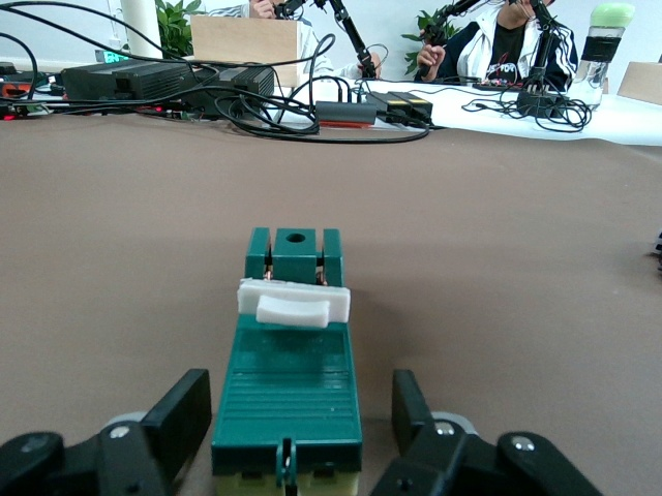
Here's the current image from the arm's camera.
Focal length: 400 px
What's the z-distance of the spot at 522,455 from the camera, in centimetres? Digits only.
9.8
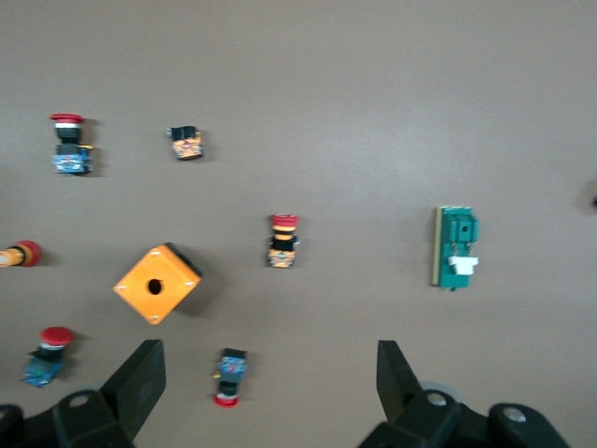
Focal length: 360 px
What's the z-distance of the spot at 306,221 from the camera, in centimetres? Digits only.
53.4
